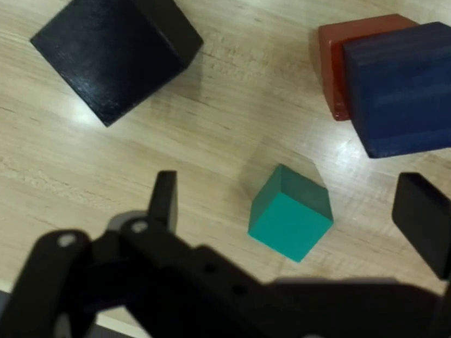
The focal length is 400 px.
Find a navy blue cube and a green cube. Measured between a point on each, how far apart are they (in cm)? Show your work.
Navy blue cube: pixel (417, 91), depth ≈ 18.0 cm
Green cube: pixel (289, 226), depth ≈ 28.0 cm
Offset across the image ≈ 9.1 cm
Depth offset = 28.0 - 18.0 = 10.0 cm
Distance = sqrt(offset across the image^2 + depth offset^2) = sqrt(9.1^2 + 10.0^2) = 13.5 cm
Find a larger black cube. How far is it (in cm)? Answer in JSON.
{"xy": [110, 49], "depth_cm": 21.9}
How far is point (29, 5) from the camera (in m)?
0.286
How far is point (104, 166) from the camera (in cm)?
33.5
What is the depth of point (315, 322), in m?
0.073
